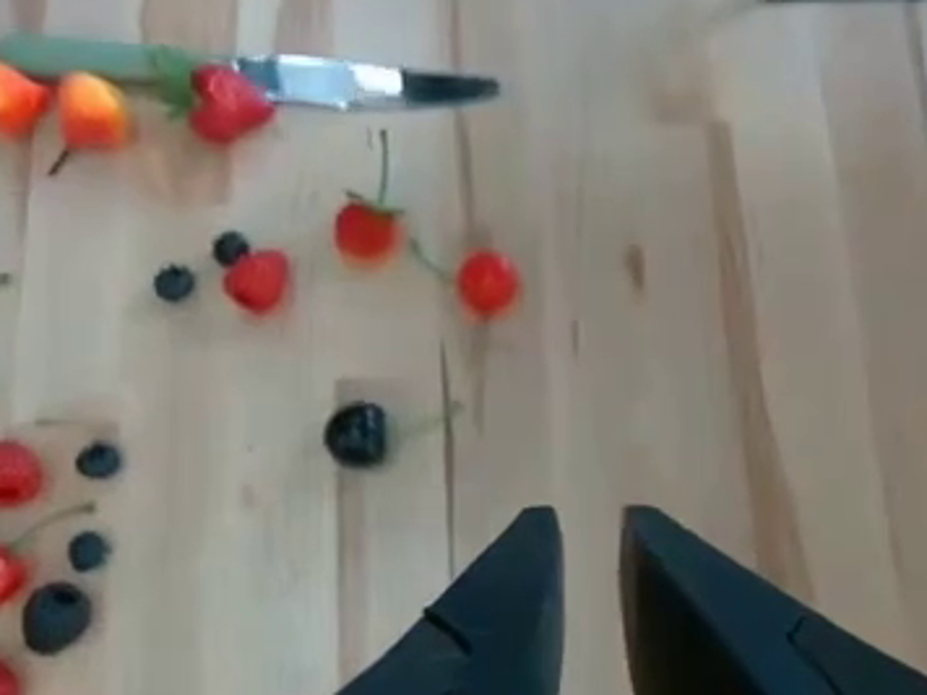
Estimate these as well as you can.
For my lab report, what is the width of the dark cherry seen at x=360, y=425, in inches? Answer: The true width of the dark cherry seen at x=360, y=425 is 1.0 inches.
How far into the scene is the dark cherry seen at x=360, y=425, counting from the camera, in inches? Answer: Looking through the camera, the dark cherry seen at x=360, y=425 is about 12.7 inches away.
